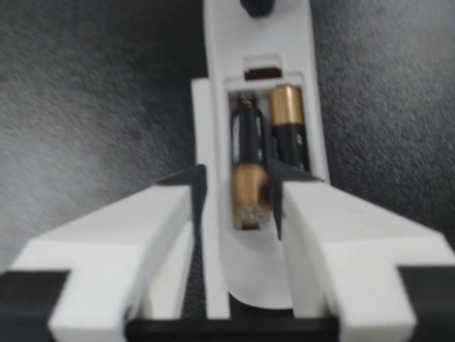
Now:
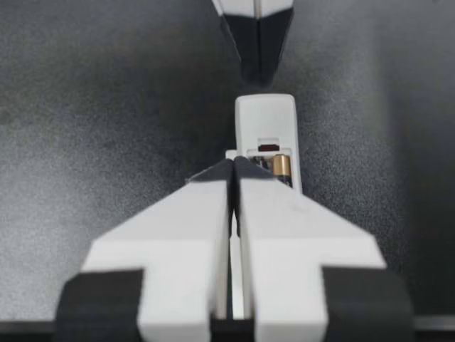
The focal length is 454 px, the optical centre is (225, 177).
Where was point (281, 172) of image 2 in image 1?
[287, 118]
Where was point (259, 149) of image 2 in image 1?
[247, 77]
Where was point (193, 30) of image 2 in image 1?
out of view
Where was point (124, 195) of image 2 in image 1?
[27, 166]
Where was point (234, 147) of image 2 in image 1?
[205, 75]
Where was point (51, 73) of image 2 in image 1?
out of view
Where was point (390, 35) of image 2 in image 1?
out of view
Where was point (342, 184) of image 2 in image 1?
[392, 132]
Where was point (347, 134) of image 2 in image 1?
[399, 43]
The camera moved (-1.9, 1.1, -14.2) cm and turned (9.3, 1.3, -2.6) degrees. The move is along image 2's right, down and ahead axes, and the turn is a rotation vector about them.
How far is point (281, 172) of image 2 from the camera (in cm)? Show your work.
Same point in image 1: (287, 118)
Lens distortion: small
With the camera's turn undone = (287, 118) rotated by (-9.3, -1.3, 2.6) degrees = (277, 195)
Shift in y = 195 - 172 = 23 px
Pixels from centre = 195 - 177 = 18 px
Depth = (focal length * move down - pixels from centre * move ahead) / shift = (454 * 1.1 - 18 * (-14.2)) / 23 = (499.4 - (-255.6)) / 23 = 755 / 23 = 32.8 cm
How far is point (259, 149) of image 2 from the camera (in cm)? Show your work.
Same point in image 1: (247, 77)
Lens distortion: small
With the camera's turn undone = (247, 77) rotated by (-9.3, -1.3, 2.6) degrees = (239, 153)
Shift in x = 239 - 259 = -20 px
Pixels from centre = 239 - 225 = 14 px
Depth = (focal length * move right - pixels from centre * move ahead) / shift = (454 * (-1.9) - 14 * (-14.2)) / (-20) = (-862.6 - (-198.8)) / (-20) = -663.8 / (-20) = 33.2 cm
